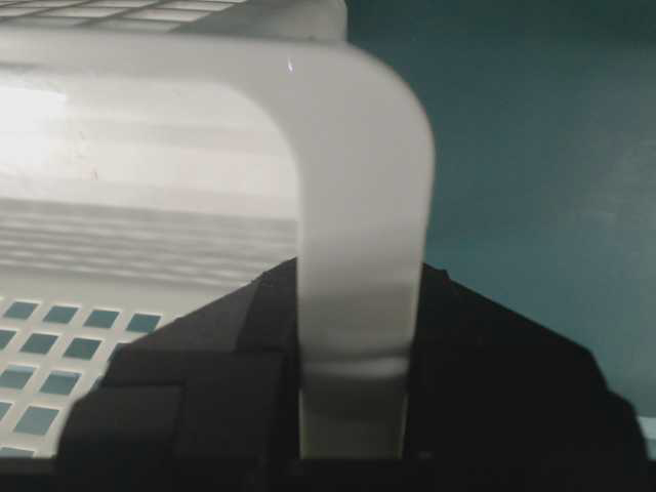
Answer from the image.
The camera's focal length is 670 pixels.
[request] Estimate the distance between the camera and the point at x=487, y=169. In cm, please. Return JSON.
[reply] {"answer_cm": 23.0}
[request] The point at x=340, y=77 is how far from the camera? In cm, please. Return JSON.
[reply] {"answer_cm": 9.0}
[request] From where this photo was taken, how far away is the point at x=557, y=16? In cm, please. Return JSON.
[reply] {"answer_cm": 20.2}
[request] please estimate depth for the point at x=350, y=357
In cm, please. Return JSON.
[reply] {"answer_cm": 10.8}
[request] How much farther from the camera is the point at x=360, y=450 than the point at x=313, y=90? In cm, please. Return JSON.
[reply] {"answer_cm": 2.6}
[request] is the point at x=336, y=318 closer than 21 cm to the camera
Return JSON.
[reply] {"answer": true}
